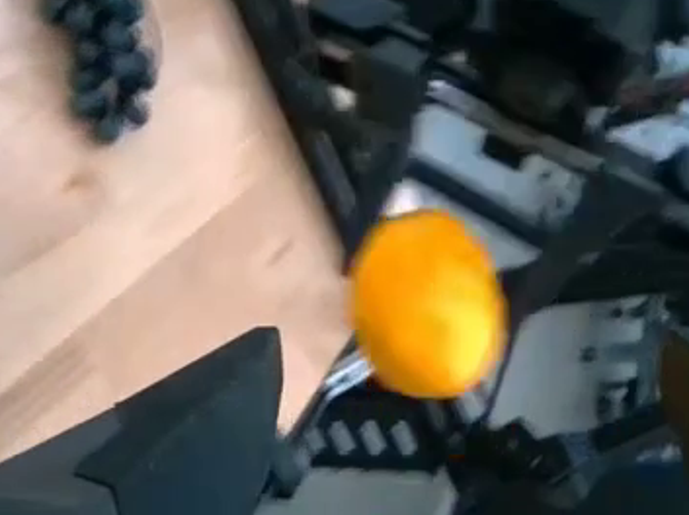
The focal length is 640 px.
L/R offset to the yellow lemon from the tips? Left by 0.4cm
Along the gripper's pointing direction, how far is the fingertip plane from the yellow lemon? About 9.6cm
